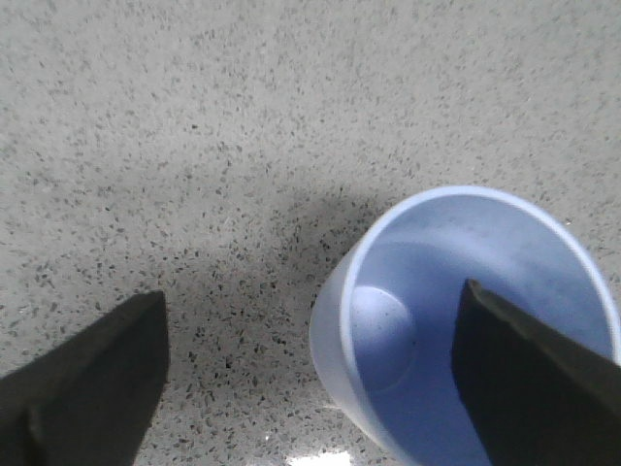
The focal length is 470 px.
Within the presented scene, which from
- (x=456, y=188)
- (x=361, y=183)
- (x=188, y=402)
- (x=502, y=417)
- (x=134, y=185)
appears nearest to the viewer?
(x=502, y=417)

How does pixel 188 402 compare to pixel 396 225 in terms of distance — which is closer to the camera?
pixel 396 225

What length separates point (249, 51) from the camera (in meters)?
0.25

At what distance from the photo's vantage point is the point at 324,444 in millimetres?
206

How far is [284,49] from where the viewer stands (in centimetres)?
25.9

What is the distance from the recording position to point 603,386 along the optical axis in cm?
6.9

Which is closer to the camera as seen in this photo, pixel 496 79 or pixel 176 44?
pixel 176 44

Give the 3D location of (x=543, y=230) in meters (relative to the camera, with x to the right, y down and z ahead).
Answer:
(0.067, 0.006, 0.138)

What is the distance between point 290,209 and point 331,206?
21 mm

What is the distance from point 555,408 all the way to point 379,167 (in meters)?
0.18

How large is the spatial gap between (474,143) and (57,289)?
0.719 ft

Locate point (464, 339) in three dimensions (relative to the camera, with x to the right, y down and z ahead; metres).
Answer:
(0.034, 0.028, 0.105)

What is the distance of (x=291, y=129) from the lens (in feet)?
0.81

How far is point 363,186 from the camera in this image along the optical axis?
244mm

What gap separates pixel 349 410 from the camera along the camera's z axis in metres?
0.14

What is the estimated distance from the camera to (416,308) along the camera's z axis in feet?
0.73

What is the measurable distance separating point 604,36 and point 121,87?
29.4cm

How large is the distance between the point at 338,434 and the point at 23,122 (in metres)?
0.20

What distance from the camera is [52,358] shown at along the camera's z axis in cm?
7.7

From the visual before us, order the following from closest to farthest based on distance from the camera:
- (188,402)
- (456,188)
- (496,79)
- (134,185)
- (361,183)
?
(456,188) < (188,402) < (134,185) < (361,183) < (496,79)

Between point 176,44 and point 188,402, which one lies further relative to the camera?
point 176,44

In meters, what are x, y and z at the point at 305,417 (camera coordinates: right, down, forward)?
(-0.003, 0.090, 0.208)

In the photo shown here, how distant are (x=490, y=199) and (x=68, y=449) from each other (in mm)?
116
